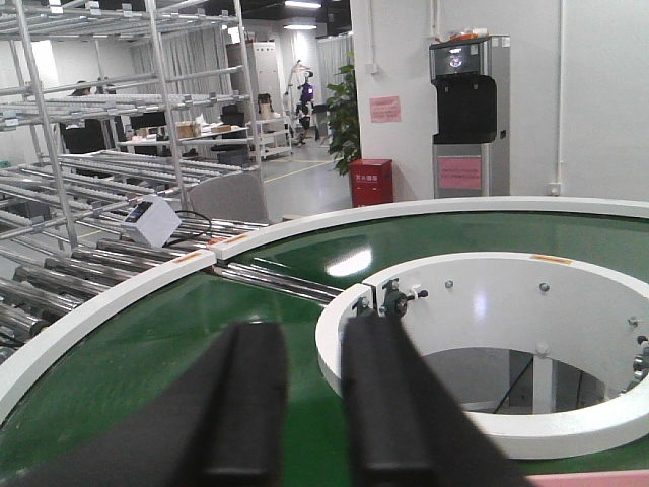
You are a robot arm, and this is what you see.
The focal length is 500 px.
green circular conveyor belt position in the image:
(152, 345)
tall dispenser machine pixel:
(469, 112)
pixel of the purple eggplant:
No purple eggplant in view.
